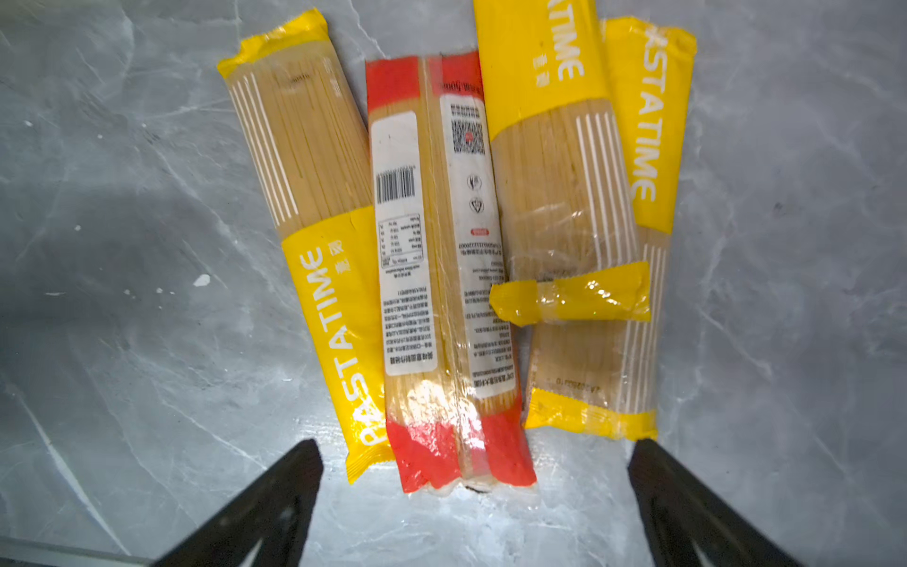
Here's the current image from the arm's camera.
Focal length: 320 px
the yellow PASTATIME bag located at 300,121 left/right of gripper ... Left.
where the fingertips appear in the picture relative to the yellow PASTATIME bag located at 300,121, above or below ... Below.
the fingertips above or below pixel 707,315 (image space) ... Below.
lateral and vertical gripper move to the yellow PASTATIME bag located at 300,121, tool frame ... 12.2 cm left, 7.7 cm up.
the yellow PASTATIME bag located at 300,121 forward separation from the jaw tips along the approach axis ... 18.9 cm.
